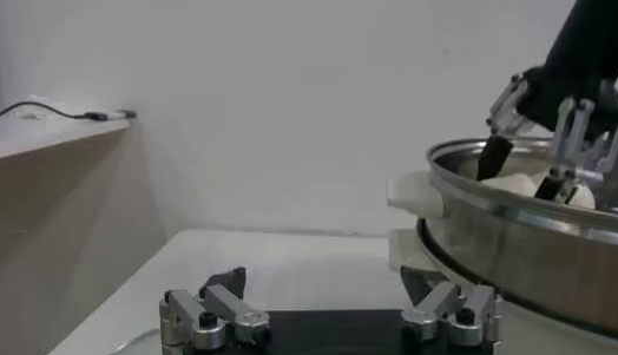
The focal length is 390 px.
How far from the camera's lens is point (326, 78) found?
0.65m

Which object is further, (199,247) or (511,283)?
(199,247)

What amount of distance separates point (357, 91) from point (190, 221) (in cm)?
39.4

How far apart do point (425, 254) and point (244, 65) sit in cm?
46.0

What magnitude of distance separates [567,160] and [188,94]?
58.1 cm

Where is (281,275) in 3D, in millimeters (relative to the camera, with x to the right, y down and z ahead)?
(-41, 144, 570)

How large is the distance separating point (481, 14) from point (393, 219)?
1.178 ft

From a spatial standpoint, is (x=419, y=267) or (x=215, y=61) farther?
(x=215, y=61)

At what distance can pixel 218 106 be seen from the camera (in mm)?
679

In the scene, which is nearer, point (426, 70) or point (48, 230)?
point (426, 70)

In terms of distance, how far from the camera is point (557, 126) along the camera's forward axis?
0.932 feet

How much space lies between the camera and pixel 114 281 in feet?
2.60

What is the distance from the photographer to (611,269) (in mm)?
214

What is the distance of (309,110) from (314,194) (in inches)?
5.88

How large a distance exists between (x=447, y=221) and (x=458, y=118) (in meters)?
0.38

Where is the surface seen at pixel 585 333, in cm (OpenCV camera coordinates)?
(16.2, 9.1, 22.6)

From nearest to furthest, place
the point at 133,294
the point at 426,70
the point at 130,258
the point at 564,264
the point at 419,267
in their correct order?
the point at 564,264
the point at 419,267
the point at 133,294
the point at 426,70
the point at 130,258

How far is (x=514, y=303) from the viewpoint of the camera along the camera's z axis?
25.2cm

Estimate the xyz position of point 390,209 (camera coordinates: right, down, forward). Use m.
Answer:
(0.146, 0.057, 0.693)

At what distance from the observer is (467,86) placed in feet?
2.05

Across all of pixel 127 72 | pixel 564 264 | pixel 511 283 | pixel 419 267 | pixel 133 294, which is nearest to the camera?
pixel 564 264

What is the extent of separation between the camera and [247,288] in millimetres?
537

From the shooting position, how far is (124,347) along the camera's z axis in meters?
0.42
